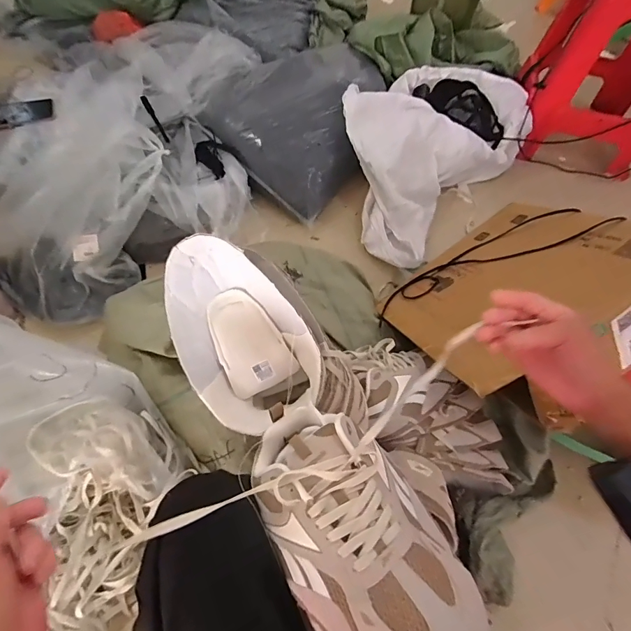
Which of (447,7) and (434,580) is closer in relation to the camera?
(434,580)

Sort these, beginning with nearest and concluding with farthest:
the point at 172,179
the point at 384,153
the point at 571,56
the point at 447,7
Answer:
the point at 172,179, the point at 384,153, the point at 571,56, the point at 447,7

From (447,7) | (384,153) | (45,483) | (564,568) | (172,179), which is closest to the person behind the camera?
(45,483)

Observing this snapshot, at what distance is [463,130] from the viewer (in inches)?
44.88

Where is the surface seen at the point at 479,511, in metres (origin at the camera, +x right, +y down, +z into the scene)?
(0.282, 0.337, 0.684)

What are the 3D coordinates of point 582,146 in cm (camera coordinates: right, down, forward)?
(88.3, -55.8, 131.6)

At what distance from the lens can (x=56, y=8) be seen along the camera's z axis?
139.2 cm

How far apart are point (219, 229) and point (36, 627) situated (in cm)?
85.4

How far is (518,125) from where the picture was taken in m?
1.182

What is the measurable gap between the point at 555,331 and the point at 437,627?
251 mm

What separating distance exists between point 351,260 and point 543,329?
0.727 meters

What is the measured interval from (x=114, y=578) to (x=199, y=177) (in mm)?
836

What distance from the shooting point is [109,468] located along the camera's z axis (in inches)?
20.25

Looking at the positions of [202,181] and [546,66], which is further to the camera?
[546,66]

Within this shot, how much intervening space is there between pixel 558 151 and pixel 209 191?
1187 mm

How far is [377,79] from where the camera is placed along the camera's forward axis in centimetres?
121.9

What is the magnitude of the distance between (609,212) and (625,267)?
3.039 feet

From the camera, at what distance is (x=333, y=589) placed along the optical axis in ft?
1.068

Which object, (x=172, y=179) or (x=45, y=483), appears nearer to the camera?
(x=45, y=483)

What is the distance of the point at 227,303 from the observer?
50.8cm

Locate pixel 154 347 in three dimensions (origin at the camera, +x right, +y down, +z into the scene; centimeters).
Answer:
(-25.9, 5.2, 64.1)

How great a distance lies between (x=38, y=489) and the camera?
1.877 ft

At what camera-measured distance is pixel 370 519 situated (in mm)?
345
